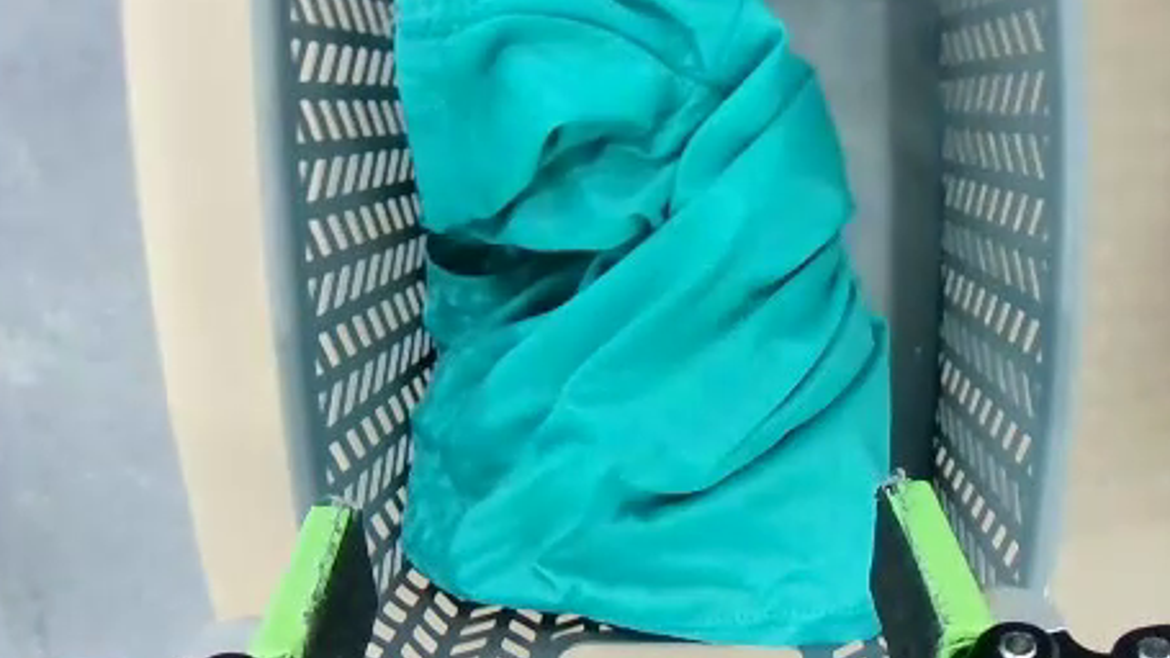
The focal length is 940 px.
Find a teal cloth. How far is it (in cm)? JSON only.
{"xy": [649, 422], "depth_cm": 27.3}
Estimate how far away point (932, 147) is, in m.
0.341
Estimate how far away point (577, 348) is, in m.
0.284
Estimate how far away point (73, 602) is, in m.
1.410
